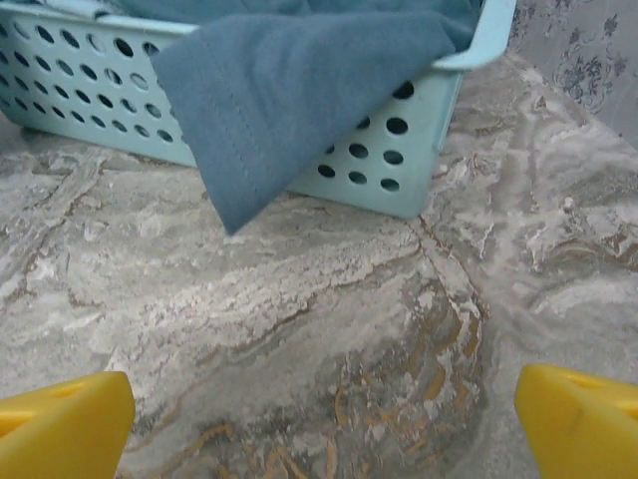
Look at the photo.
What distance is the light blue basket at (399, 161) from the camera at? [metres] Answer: ~0.164 m
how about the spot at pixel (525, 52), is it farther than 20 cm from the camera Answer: yes
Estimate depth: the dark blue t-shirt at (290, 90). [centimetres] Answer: ~11.4 cm
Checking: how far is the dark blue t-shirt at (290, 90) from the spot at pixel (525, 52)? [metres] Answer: ~0.362 m
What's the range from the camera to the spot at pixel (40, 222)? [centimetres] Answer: ~19.8 cm
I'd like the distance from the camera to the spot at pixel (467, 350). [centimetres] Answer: ~14.6 cm
